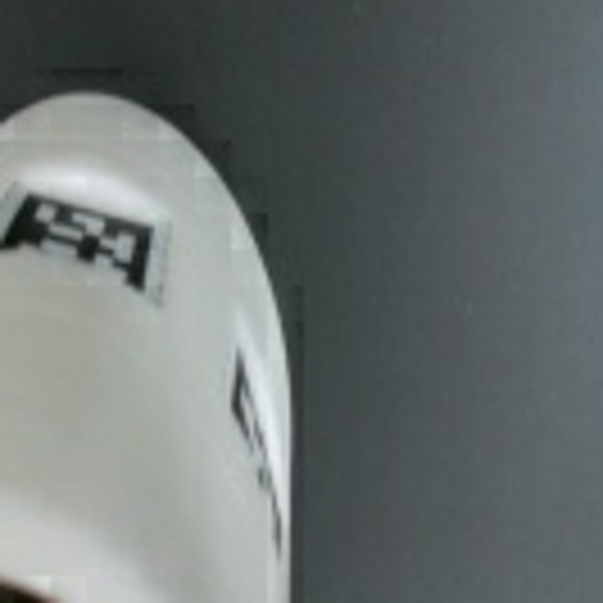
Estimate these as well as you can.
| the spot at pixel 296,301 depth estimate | 16.5 cm |
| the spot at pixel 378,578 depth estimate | 17.6 cm |
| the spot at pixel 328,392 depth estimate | 16.9 cm |
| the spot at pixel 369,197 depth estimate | 16.5 cm |
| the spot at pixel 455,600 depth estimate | 18.0 cm |
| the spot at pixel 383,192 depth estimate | 16.6 cm |
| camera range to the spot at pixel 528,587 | 18.2 cm |
